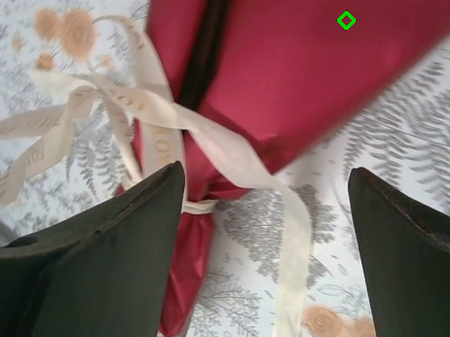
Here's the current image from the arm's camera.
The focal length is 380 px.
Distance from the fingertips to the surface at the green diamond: 0.10 metres.
